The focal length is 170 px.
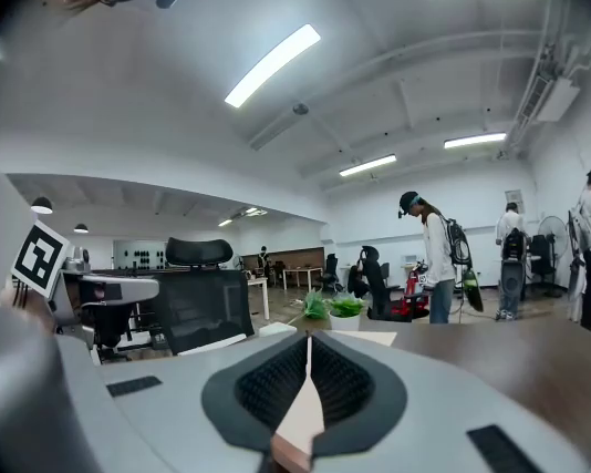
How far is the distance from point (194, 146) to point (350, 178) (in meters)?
3.73

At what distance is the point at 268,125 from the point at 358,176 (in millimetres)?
2679

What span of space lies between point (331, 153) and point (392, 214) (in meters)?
2.19

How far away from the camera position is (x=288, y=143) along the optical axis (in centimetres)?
338.3

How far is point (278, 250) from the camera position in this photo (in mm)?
6258

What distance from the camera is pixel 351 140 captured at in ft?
10.46

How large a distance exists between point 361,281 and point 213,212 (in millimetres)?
5006

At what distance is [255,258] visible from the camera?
5775 millimetres

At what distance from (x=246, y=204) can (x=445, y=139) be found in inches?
165.12

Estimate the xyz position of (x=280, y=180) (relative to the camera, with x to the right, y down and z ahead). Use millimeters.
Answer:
(-354, -1314, 3816)

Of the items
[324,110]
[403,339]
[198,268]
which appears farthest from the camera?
[324,110]

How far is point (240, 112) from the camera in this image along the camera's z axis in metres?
2.52

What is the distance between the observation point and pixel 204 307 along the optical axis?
721mm

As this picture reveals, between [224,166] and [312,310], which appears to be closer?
[312,310]

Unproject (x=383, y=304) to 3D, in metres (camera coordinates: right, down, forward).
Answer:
(0.833, 0.639, 1.385)

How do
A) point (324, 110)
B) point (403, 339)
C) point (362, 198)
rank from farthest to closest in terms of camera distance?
1. point (362, 198)
2. point (324, 110)
3. point (403, 339)

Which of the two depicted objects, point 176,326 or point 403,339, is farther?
point 176,326

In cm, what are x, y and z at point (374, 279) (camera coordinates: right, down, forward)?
(75.4, 40.9, 145.6)

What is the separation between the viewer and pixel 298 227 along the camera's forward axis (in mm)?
6006

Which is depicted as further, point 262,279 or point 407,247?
point 407,247

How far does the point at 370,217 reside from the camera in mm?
4349

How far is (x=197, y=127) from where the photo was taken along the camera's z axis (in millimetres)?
2445

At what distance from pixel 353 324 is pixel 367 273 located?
3.964ft
